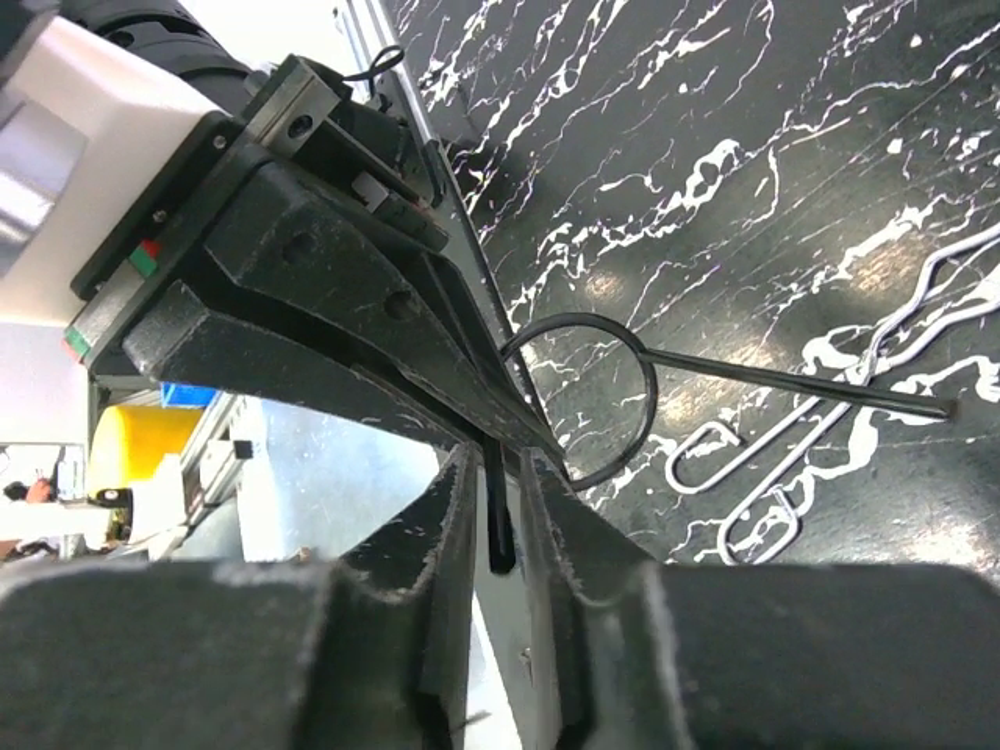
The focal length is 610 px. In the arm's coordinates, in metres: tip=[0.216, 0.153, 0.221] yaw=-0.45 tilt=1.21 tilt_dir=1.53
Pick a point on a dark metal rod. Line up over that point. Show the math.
Dark metal rod: at (800, 383)
Where the gripper would land: (826, 469)
Gap right in the image: about -0.009 m
Gap up in the image: about 0.044 m
Image right, in the arm's axes = (cos(yaw), sin(yaw)) = (cos(-0.45), sin(-0.45)) = (0.900, -0.435)
Image up, in the arm's axes = (-sin(yaw), cos(yaw)) = (0.435, 0.900)
Move = gap right * image right + gap up * image up = -0.009 * (0.900, -0.435) + 0.044 * (0.435, 0.900) = (0.011, 0.044) m
Target = tip + move = (0.216, 0.153) + (0.011, 0.044) = (0.227, 0.197) m
Distance to move = sqrt(0.011^2 + 0.044^2) = 0.045 m
Lined up already (within 0.02 m)? 0.045 >= 0.02, so no
